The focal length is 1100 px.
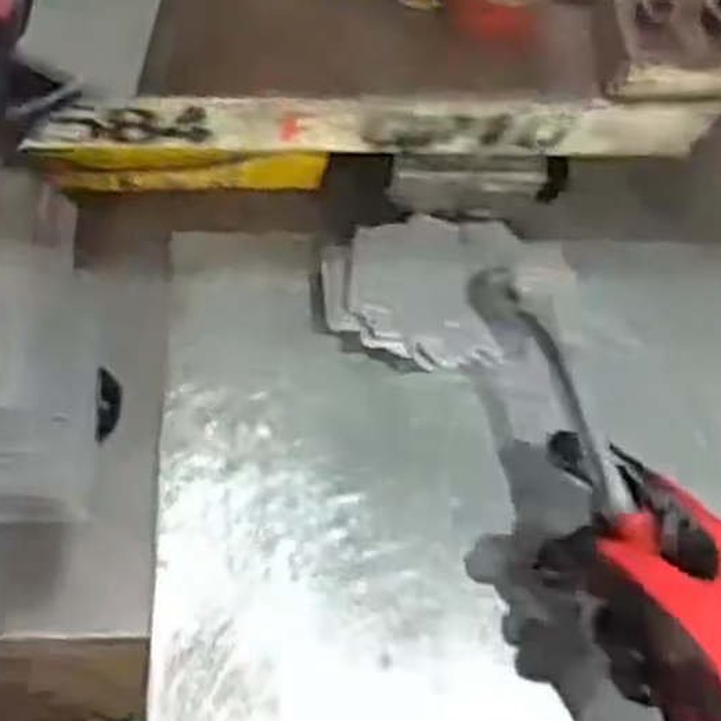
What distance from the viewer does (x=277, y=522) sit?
1.858ft

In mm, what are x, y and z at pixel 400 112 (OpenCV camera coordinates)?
(19, -115, 504)

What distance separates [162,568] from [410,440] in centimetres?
13.8

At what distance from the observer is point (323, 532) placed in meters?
0.568

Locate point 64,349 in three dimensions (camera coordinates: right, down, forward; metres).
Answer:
(-0.148, -0.006, 0.544)

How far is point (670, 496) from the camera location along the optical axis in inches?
19.97

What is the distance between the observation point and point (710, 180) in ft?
2.023

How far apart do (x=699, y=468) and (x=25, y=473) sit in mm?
338

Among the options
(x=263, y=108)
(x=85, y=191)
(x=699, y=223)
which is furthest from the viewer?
(x=699, y=223)

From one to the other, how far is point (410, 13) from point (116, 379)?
23.6cm

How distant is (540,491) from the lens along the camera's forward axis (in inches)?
22.77

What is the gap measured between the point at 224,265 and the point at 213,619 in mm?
174

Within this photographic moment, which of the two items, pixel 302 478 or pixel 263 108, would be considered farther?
pixel 302 478

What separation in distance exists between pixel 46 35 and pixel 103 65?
0.98 inches

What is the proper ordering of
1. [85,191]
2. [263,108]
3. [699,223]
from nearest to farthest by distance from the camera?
[263,108], [85,191], [699,223]

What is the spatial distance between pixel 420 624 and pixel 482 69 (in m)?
0.269

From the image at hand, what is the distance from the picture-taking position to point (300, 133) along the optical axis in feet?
1.697

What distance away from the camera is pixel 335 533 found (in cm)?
56.9

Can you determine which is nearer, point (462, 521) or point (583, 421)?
point (583, 421)

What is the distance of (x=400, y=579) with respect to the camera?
56.9 cm

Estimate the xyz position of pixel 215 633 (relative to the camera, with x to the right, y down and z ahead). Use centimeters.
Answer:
(-7.0, 12.5, 54.5)

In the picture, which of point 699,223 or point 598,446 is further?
point 699,223

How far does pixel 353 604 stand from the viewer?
22.12 inches
